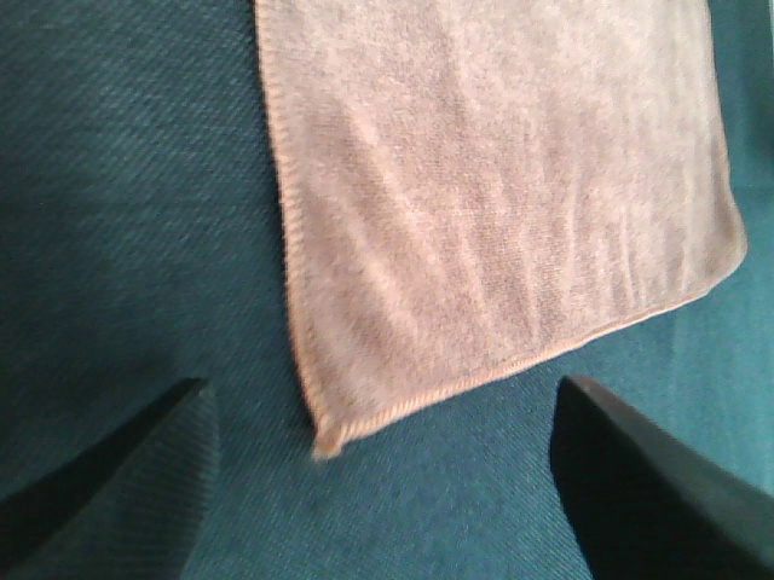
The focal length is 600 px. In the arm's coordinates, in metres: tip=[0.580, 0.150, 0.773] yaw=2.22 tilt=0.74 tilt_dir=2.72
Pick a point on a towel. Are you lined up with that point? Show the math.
Towel: pixel (495, 195)
Where the gripper would land if lowered vertically: (264, 375)
Offset right in the picture ≈ 0.102 m
Offset up in the picture ≈ 0.055 m
Picture right, in the arm's axes = (cos(yaw), sin(yaw)) = (cos(2.22), sin(2.22)) = (-0.605, 0.797)
Picture up, in the arm's axes = (-sin(yaw), cos(yaw)) = (-0.797, -0.605)
Move = offset right × picture right + offset up × picture up = 0.102 × (-0.605, 0.797) + 0.055 × (-0.797, -0.605) = (-0.106, 0.048) m
Target = tip + move = (0.580, 0.150) + (-0.106, 0.048) = (0.474, 0.198) m
Distance to move = √((-0.106)² + 0.048²) = 0.116 m
Lined up (within 0.02 m)? 0.116 ≥ 0.02, so no
